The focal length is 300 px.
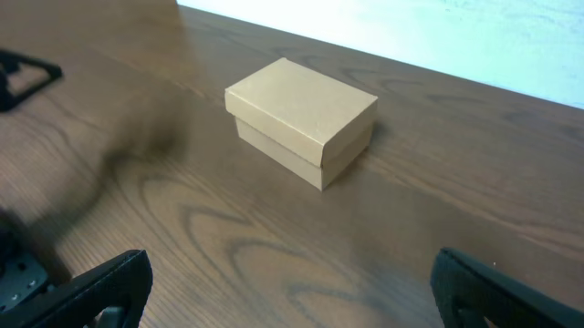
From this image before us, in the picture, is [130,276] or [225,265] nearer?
[130,276]

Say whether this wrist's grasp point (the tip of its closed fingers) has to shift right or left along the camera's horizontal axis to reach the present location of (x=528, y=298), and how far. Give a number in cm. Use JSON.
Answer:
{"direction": "right", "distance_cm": 5.0}

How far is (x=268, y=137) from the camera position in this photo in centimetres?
46.0

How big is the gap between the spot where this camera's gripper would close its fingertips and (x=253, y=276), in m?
0.30

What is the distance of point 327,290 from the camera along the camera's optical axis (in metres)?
0.35

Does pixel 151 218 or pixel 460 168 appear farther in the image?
pixel 460 168

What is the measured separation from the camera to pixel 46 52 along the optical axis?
816 millimetres

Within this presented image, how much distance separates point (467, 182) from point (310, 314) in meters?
0.31

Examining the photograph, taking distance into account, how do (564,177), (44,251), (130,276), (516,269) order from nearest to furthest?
(130,276), (516,269), (44,251), (564,177)

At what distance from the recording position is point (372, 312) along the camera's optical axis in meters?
0.33

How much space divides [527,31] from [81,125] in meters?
0.87

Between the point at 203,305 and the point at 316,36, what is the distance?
70.0cm

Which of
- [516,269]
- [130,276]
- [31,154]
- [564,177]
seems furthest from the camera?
[31,154]

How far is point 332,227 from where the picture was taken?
0.41m

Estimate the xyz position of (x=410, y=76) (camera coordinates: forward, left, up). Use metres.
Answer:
(0.653, -0.268, 0.192)

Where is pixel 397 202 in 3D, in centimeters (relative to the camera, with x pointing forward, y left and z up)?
(43.1, -15.8, -5.9)

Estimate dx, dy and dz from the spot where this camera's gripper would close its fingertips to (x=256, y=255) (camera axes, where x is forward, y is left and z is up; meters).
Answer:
(0.292, 0.042, -0.087)

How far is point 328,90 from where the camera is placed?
0.45 metres

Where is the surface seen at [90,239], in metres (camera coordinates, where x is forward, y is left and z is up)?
(0.413, 0.279, -0.108)

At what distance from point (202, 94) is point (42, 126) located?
1.057ft

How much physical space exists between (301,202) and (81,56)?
75.8 centimetres

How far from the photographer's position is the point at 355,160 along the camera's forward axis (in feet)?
1.60

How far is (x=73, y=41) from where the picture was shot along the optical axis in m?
0.85

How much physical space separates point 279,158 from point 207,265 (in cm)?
19.3

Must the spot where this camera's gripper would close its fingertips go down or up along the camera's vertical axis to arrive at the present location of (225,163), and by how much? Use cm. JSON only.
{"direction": "up", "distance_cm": 3.3}

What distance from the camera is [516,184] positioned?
1.452 ft

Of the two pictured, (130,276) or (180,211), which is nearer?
(130,276)
